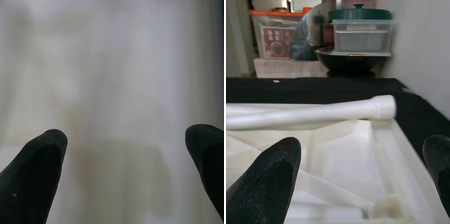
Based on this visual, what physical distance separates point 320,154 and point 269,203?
0.235 meters

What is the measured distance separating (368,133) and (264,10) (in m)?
1.026

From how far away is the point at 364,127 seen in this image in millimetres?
336

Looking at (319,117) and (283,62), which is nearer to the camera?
(319,117)

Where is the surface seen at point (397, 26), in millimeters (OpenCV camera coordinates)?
(270, -388, 839)

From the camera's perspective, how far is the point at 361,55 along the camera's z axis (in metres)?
0.835

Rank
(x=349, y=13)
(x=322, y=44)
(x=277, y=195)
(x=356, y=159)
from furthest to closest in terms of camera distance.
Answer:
1. (x=322, y=44)
2. (x=349, y=13)
3. (x=356, y=159)
4. (x=277, y=195)

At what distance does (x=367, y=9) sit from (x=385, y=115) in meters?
0.643

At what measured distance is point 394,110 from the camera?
0.348 m

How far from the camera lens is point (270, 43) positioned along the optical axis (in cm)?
108.3

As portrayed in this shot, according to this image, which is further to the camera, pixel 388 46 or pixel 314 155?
pixel 388 46

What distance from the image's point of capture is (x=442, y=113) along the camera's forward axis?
1.734ft

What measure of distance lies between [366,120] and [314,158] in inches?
4.54

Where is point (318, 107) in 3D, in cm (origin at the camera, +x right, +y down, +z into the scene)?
(-3.9, -0.9, 37.3)

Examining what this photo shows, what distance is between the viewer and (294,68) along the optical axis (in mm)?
1119

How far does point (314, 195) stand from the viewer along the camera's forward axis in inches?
8.55

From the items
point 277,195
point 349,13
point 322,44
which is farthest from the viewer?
point 322,44

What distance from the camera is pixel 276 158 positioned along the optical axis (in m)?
0.075

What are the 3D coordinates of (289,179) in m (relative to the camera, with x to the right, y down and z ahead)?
(-0.021, 0.029, 0.081)

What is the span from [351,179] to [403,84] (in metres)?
0.604

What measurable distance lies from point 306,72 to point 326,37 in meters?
0.245

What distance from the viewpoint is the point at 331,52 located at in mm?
882

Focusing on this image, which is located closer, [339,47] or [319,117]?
[319,117]
